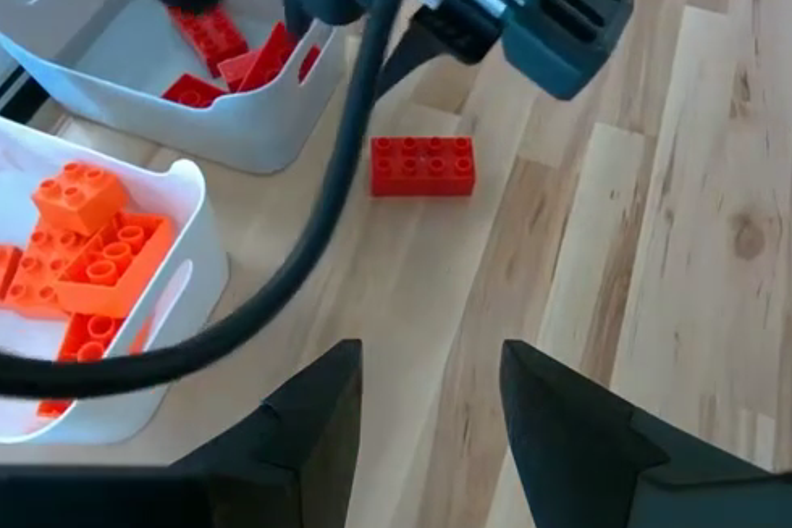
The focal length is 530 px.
Question: In a list sorted by increasing x-coordinate, would an object exactly at the image centre come before or after the small orange-red studded plastic brick seen at (76, 197)? Return JSON.
Answer: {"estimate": "after"}

Question: Scanning the image like a line of Arabic text, which would you come to first, the small orange-red studded plastic brick seen at (76, 197) or the red block seen at (422, 167)? Return JSON.
Answer: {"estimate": "the red block"}

